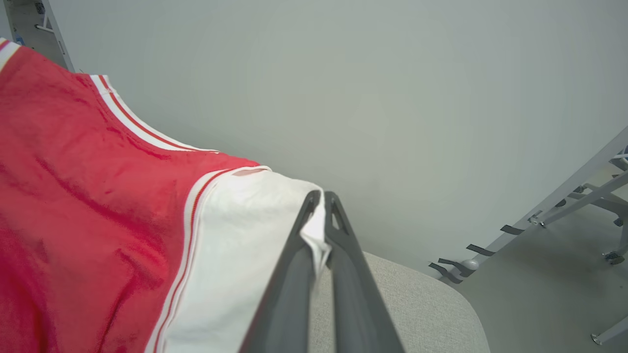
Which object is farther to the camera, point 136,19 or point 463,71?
point 136,19

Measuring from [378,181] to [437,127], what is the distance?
0.559ft

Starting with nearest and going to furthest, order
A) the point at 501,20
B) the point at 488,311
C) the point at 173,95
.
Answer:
1. the point at 501,20
2. the point at 173,95
3. the point at 488,311

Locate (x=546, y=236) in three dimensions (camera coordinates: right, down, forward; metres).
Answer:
(1.149, 0.296, 1.142)

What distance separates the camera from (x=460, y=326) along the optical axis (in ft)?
1.182

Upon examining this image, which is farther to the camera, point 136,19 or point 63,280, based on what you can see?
point 136,19

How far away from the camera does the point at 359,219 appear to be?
639 millimetres

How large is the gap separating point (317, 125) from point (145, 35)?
411mm

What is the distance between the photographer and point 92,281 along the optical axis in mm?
163

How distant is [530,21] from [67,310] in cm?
57.3

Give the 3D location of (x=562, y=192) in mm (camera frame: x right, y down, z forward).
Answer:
(468, 30, 432)

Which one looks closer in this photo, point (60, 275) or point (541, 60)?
point (60, 275)

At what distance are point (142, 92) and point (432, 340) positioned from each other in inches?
31.17

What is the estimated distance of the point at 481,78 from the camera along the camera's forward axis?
36.5 cm

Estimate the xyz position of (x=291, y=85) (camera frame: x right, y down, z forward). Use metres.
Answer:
(-0.042, -0.177, 0.466)

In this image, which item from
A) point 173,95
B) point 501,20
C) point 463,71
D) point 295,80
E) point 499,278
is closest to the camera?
point 501,20

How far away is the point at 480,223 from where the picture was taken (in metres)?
0.532

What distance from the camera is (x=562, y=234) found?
3.846ft

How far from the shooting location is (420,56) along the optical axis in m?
0.372

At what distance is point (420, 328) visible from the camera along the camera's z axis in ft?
1.113

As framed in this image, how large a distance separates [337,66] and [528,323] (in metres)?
1.036

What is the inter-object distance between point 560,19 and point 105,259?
0.560 m

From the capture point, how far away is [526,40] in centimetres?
32.0
